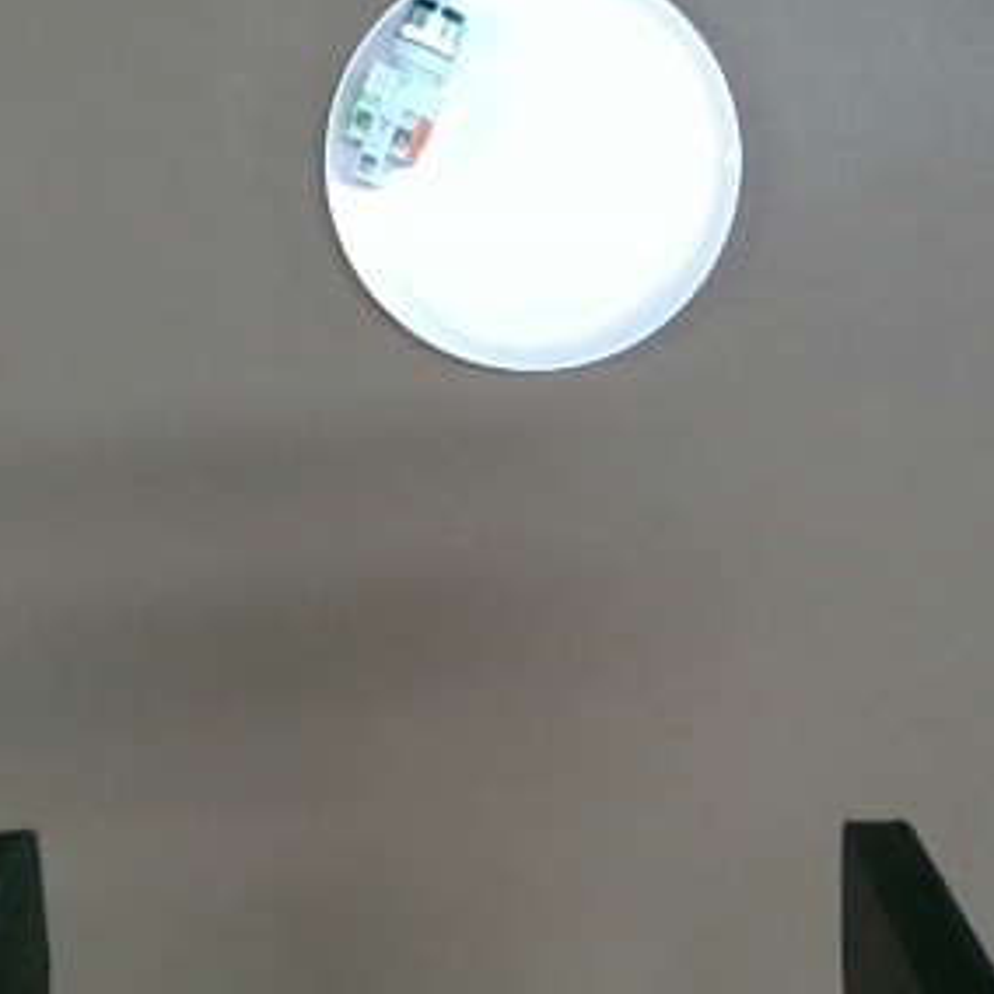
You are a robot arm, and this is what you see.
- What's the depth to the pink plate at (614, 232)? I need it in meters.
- 0.616 m.
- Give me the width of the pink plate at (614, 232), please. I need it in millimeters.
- 186 mm.
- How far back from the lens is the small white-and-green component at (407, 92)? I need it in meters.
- 0.580 m.
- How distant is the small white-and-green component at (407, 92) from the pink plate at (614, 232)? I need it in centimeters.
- 11.2 cm.
